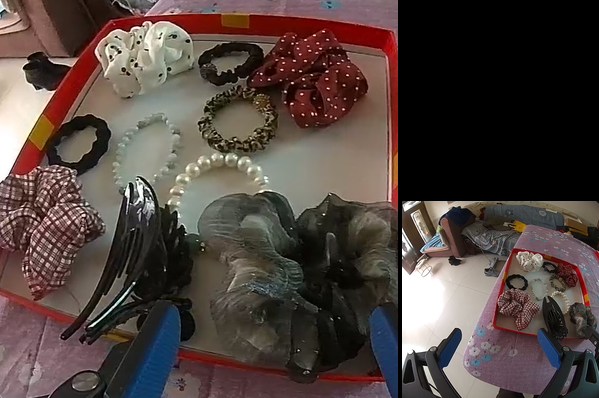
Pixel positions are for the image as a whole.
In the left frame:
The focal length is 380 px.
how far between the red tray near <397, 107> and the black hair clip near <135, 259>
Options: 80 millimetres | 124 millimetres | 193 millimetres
193 millimetres
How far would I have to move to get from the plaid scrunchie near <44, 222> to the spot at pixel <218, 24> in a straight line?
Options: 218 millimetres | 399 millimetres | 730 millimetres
218 millimetres
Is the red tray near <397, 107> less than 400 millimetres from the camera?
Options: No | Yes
Yes
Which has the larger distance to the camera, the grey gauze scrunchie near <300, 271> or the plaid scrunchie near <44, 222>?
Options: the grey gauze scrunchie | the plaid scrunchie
the plaid scrunchie
